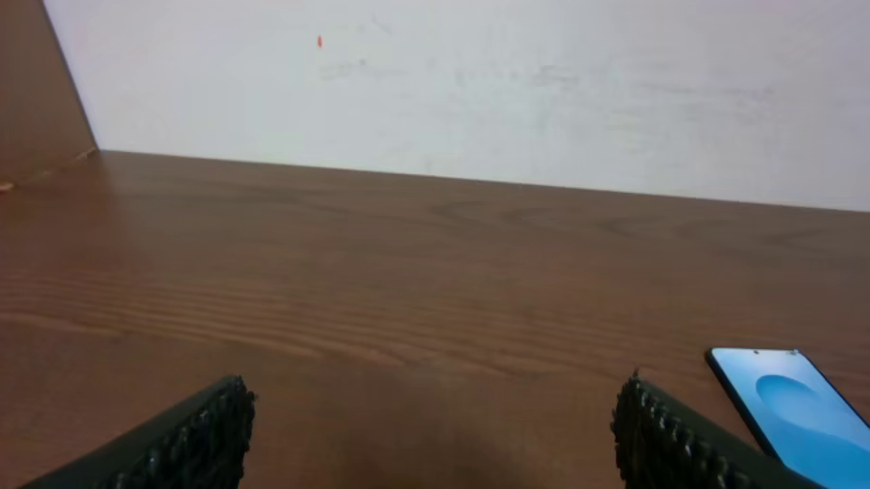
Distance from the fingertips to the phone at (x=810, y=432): 12.4 inches.
